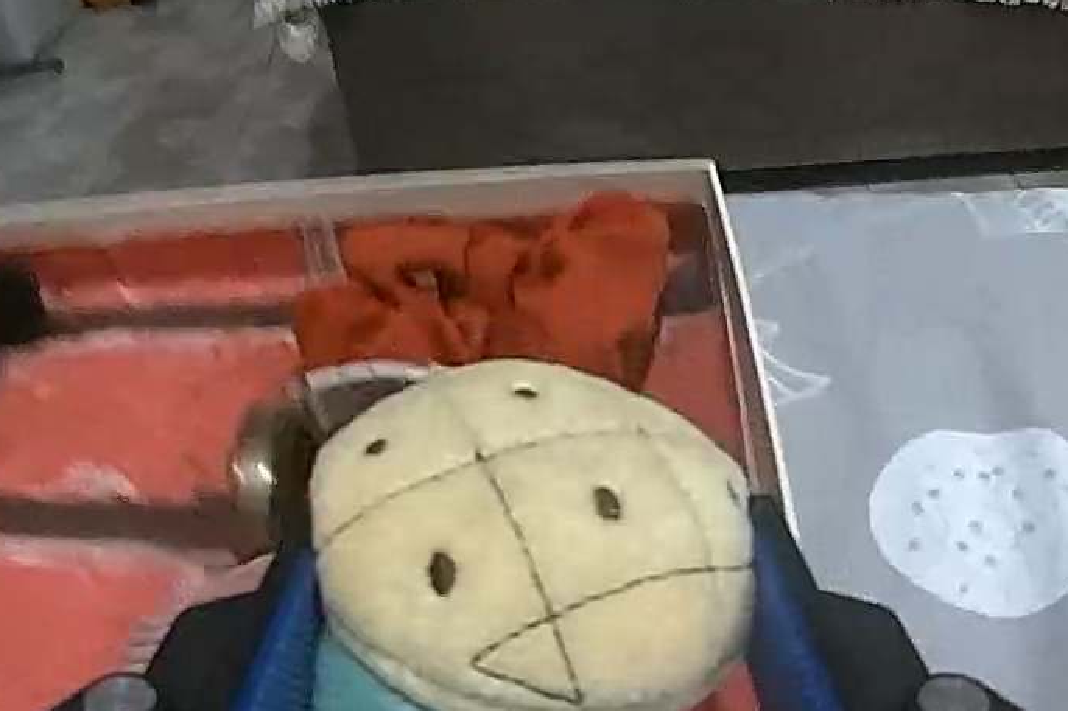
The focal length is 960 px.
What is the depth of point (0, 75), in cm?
246.7
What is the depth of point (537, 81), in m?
1.46
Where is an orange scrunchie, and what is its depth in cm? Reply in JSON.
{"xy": [567, 294], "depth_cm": 22.2}
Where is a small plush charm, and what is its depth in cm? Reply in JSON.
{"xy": [531, 548], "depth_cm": 9.9}
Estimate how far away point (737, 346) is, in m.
0.23
